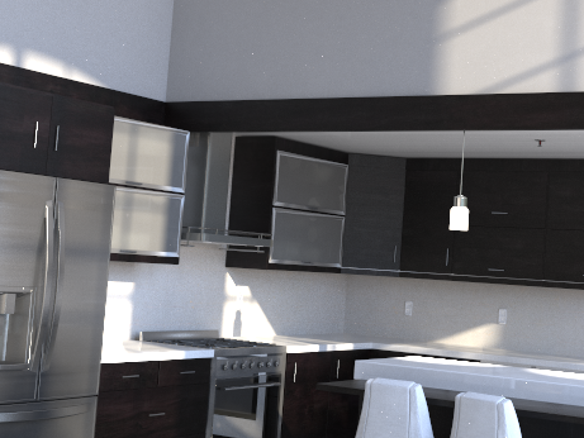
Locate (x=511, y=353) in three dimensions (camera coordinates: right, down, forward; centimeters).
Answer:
(154, 95, 785)

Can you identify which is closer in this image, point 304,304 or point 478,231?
point 478,231

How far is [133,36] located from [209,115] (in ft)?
2.22

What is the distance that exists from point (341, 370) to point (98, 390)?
2.35 metres

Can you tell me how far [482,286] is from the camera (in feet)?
27.7

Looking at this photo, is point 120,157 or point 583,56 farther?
point 120,157

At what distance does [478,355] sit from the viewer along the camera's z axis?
768 cm

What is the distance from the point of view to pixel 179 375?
6492 millimetres

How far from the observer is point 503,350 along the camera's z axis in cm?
820

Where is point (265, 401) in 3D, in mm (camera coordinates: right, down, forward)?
(-161, 1148, 7161)

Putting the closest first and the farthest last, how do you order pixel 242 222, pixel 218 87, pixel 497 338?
1. pixel 218 87
2. pixel 242 222
3. pixel 497 338

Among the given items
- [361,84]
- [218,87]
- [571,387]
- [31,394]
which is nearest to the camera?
[571,387]

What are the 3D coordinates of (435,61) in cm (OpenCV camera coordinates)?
(79, -87, 616)

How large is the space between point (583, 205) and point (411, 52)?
2.13 meters

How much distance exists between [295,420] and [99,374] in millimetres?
1877

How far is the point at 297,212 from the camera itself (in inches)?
311

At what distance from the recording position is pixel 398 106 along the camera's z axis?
625 centimetres

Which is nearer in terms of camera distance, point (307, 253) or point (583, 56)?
point (583, 56)

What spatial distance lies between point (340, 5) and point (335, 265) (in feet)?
7.81

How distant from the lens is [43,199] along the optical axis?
5588mm

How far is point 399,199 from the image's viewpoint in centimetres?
850

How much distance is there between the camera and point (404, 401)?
4861mm

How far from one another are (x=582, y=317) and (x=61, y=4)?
13.7ft
